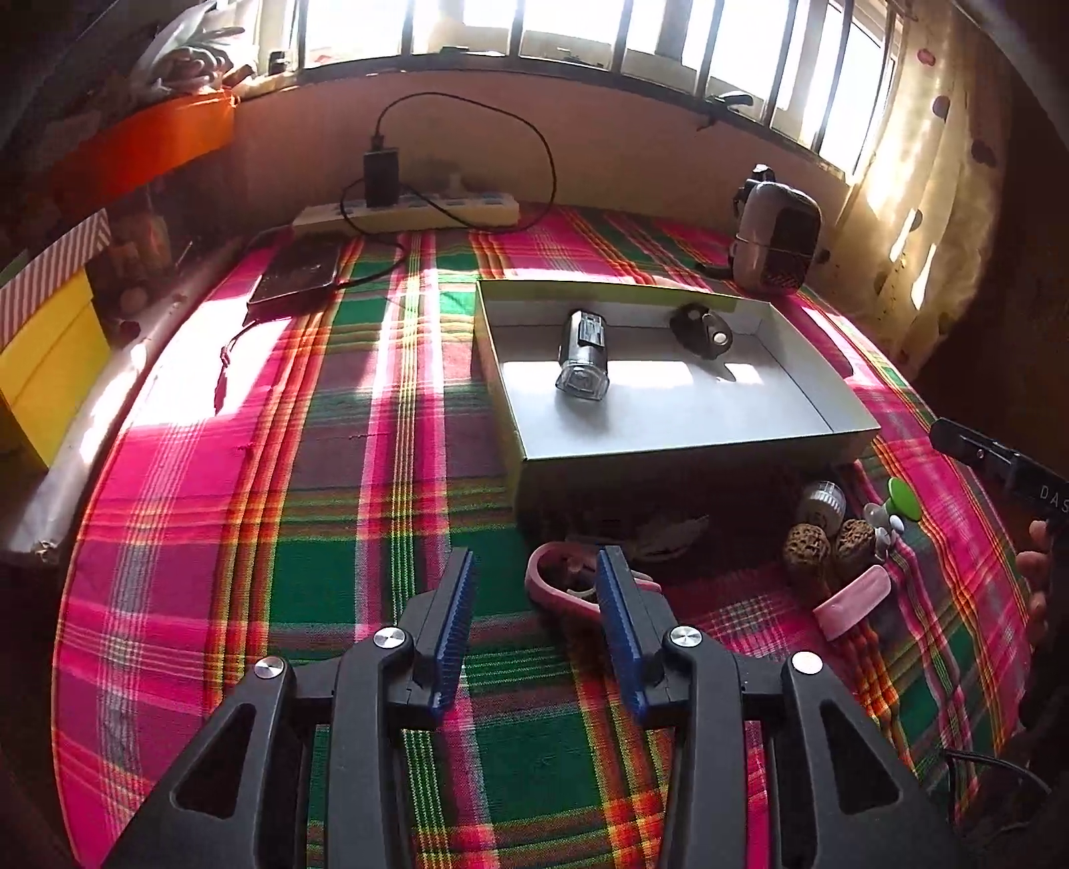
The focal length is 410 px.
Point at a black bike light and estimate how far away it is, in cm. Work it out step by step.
Pixel: (583, 355)
Edges: (560, 351), (607, 358)
Apparent span = √((607 - 560)² + (358 - 351)²) = 48 px
True span ≈ 2.7 cm
Distance = focal length · true span / apparent span = 410 · 2.7 / 48 = 23.1 cm
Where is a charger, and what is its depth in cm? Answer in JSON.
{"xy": [382, 178], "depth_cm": 35.6}
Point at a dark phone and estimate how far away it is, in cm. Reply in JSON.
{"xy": [297, 275], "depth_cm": 27.8}
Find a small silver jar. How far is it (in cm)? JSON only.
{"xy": [822, 499], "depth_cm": 16.9}
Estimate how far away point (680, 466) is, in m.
0.17
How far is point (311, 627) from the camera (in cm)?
12.9
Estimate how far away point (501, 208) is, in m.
0.40
